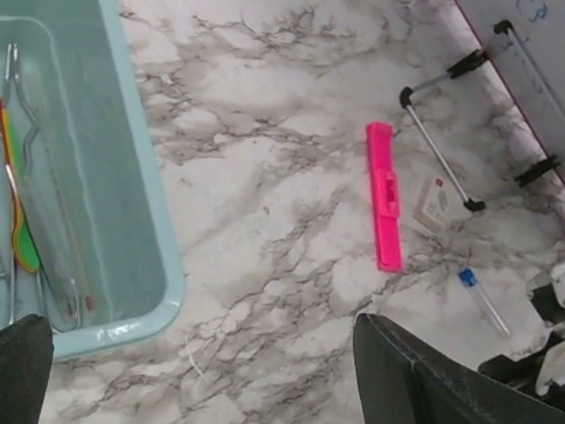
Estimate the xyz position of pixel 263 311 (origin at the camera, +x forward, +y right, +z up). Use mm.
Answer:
(508, -17, -86)

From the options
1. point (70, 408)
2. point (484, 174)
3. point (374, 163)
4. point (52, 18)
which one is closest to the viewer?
point (70, 408)

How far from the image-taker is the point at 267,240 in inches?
21.10

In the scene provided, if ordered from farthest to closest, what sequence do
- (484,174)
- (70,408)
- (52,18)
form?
(484,174), (52,18), (70,408)

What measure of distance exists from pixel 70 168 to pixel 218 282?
0.152 m

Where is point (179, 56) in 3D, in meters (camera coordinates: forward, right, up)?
(0.562, -0.098, 0.145)

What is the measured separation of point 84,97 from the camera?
16.09 inches

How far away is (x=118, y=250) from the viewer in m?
0.382

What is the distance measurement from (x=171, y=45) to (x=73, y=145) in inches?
6.75

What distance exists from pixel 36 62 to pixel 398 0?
456 millimetres

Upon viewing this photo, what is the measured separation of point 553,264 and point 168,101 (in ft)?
1.569

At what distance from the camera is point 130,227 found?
36.0 centimetres

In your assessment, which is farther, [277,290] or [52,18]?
[277,290]

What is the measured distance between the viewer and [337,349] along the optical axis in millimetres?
530

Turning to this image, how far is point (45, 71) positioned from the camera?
465 mm

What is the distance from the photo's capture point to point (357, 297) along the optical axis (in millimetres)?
561

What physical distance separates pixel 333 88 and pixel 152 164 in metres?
0.339

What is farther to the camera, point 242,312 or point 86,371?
point 242,312

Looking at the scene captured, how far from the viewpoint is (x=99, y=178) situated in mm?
402

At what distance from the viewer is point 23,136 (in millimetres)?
457

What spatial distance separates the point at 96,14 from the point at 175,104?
171 millimetres

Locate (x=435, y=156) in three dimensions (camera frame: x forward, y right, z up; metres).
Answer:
(0.679, 0.168, 0.060)

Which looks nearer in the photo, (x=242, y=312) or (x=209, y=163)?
(x=242, y=312)
